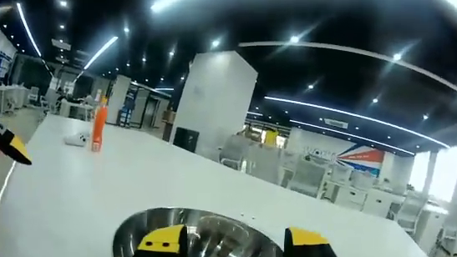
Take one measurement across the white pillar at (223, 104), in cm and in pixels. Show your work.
True size ≈ 143.1 cm
Edges: (183, 92), (247, 112)
Apparent size = √((247 − 183)² + (112 − 92)²) = 67 px
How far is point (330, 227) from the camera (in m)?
0.517
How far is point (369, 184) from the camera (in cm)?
174.4
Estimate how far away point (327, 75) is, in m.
3.285
